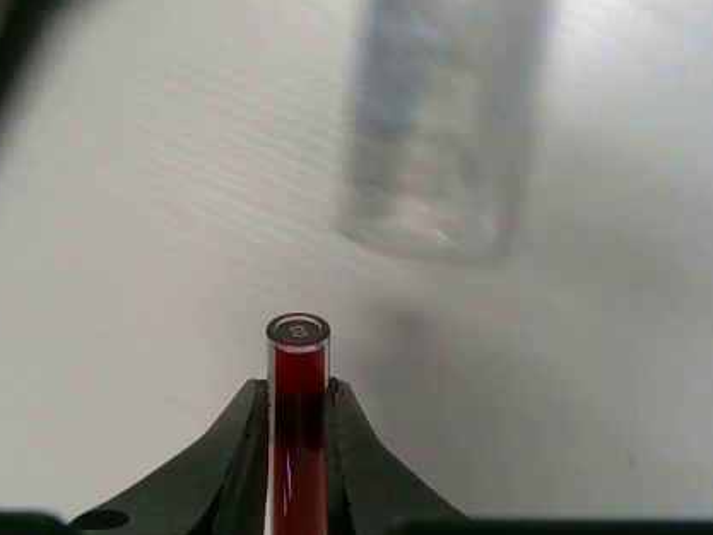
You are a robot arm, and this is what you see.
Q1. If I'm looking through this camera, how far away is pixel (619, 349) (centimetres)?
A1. 19.2

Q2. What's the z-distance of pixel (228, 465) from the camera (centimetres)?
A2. 9.2

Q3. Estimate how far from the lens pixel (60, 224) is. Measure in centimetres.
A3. 21.6

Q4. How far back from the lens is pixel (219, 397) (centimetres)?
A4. 22.4

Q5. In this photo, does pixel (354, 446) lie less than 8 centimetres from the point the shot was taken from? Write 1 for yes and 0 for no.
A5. 0

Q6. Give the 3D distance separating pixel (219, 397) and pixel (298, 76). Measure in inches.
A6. 4.2

